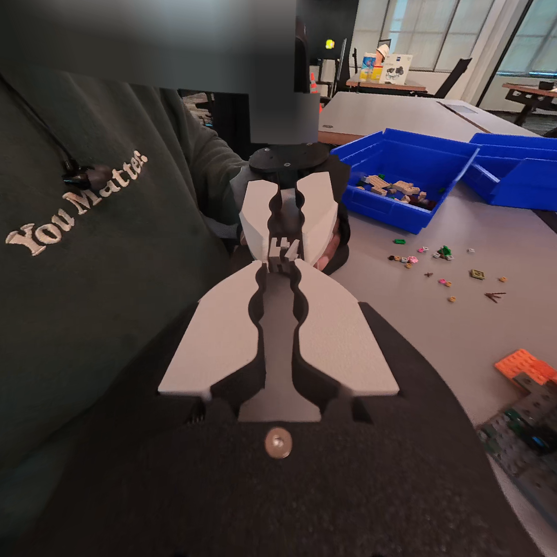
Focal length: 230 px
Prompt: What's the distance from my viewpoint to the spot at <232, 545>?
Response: In this image, the depth of the spot at <232, 545> is roughly 3.7 centimeters.

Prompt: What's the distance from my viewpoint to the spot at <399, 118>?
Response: In this image, the depth of the spot at <399, 118> is roughly 94.7 centimeters.

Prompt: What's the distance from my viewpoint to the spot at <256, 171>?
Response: In this image, the depth of the spot at <256, 171> is roughly 20.6 centimeters.

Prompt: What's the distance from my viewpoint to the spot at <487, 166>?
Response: In this image, the depth of the spot at <487, 166> is roughly 63.4 centimeters.

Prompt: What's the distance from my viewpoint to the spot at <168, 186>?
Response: In this image, the depth of the spot at <168, 186> is roughly 23.4 centimeters.

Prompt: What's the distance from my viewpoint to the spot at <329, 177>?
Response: In this image, the depth of the spot at <329, 177> is roughly 18.5 centimeters.

